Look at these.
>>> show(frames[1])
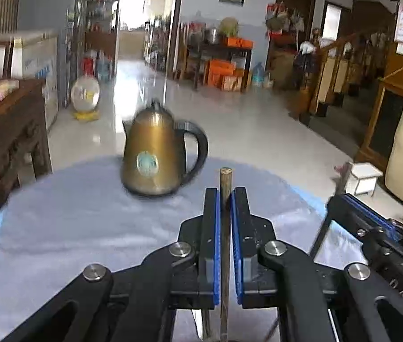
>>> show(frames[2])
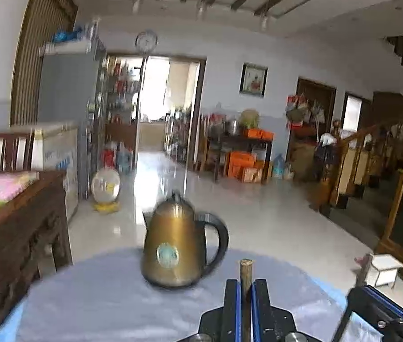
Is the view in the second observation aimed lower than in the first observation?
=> no
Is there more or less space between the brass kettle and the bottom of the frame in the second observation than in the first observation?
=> less
